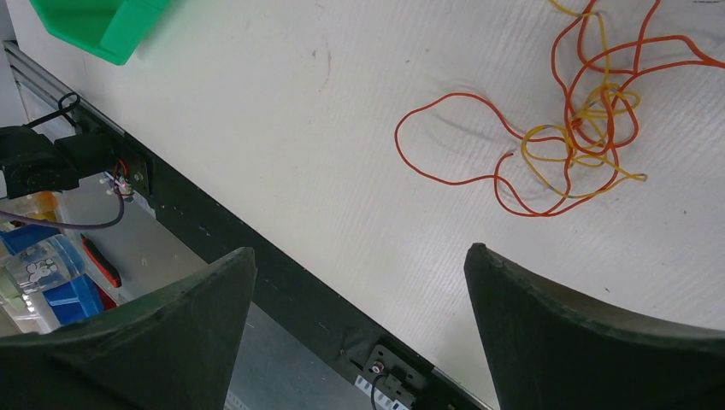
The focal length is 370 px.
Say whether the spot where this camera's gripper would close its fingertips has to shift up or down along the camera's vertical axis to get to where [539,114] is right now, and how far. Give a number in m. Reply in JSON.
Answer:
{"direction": "up", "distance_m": 0.077}

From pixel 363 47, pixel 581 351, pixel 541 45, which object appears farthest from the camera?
pixel 363 47

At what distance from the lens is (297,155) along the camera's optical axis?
0.366 m

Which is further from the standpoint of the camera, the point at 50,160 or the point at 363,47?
the point at 50,160

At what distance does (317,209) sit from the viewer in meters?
0.381

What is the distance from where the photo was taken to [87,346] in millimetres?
58

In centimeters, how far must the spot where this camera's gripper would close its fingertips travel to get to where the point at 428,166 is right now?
16.0

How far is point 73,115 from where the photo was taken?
593 millimetres

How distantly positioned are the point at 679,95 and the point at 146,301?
258 mm

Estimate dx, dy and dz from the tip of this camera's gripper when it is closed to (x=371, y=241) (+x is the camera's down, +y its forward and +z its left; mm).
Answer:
(14, 209, -9)

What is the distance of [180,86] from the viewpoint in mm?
423

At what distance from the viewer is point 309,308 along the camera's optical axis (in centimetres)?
46.2

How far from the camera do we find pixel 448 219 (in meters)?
0.301

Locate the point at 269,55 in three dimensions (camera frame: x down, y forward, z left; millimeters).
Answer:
(-139, 333, 84)

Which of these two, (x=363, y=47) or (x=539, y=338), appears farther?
(x=363, y=47)

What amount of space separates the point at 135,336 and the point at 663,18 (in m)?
0.258

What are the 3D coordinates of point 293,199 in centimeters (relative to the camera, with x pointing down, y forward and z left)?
(-1.0, 39.6, 7.4)

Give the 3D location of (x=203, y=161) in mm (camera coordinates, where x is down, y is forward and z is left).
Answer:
(-59, 457, 198)

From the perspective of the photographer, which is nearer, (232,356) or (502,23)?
(232,356)

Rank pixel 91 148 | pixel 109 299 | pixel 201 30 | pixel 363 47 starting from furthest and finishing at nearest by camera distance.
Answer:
1. pixel 109 299
2. pixel 91 148
3. pixel 201 30
4. pixel 363 47

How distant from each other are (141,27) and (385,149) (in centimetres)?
28.5

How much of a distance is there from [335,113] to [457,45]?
118 millimetres

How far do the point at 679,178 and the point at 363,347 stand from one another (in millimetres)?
340

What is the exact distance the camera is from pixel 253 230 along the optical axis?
460mm

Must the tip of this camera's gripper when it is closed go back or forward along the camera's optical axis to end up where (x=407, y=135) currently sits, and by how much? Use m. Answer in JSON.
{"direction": "forward", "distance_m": 0.142}

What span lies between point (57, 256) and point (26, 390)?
1.085 metres

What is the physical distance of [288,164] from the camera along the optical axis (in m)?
0.378
